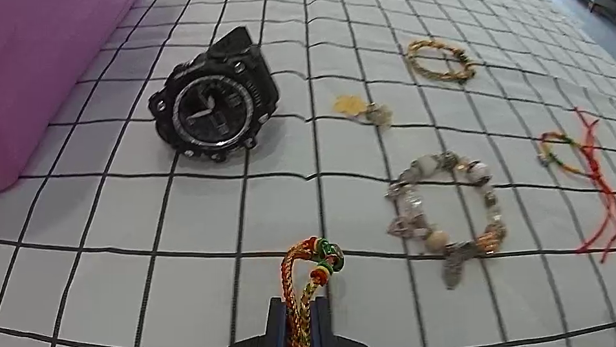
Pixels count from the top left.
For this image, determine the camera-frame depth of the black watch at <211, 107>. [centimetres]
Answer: Around 18.2 cm
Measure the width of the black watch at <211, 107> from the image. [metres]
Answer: Around 0.062 m
